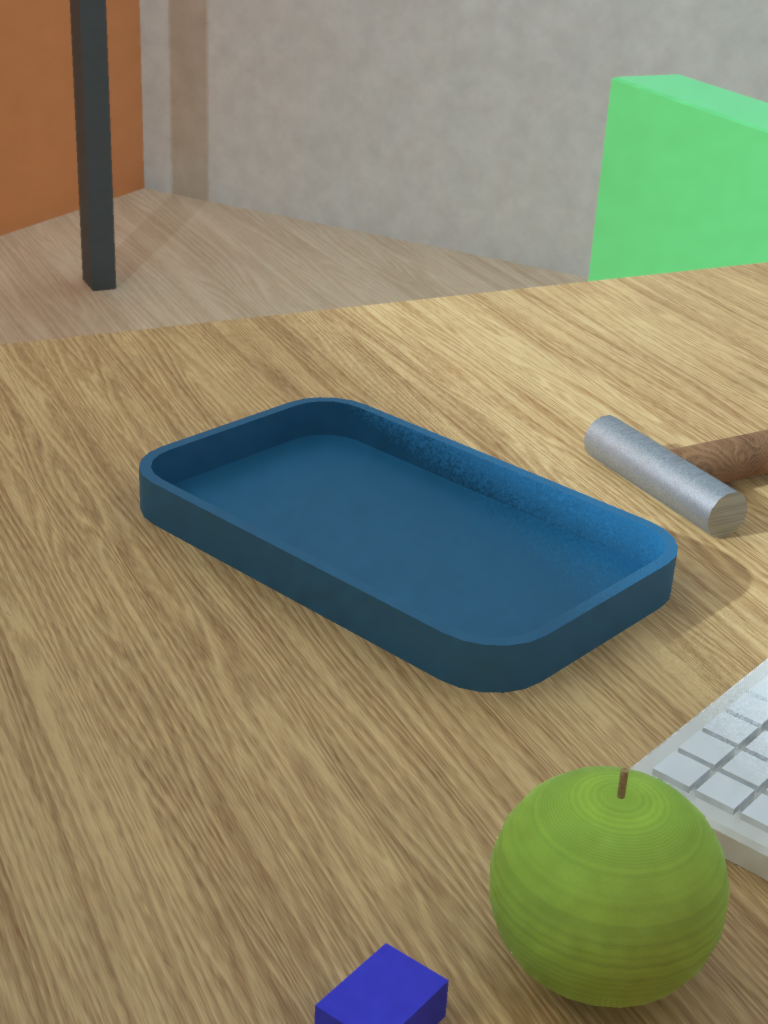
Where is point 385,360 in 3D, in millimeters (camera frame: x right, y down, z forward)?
(1, -102, 980)

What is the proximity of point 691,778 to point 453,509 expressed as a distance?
26.0 cm

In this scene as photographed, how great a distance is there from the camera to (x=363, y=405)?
846mm

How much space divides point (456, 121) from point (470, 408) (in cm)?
304.7

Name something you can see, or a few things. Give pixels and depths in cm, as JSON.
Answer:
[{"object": "tray", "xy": [412, 539], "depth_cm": 74.6}]

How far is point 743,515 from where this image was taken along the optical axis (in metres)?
0.772

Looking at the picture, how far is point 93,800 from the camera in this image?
552mm

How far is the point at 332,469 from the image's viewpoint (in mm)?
816

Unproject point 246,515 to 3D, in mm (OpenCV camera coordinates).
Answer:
(-72, 2, 761)

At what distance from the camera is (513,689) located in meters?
0.632

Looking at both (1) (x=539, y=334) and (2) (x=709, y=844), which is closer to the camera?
(2) (x=709, y=844)

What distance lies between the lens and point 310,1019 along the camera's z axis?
1.512ft

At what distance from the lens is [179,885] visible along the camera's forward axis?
0.513m

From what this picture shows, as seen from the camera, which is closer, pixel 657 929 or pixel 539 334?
pixel 657 929

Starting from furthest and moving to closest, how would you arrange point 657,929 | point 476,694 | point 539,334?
point 539,334 → point 476,694 → point 657,929

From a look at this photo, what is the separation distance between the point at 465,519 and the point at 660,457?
0.117 meters

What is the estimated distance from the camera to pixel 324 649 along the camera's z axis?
2.148 feet

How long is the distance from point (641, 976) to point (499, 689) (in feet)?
0.665
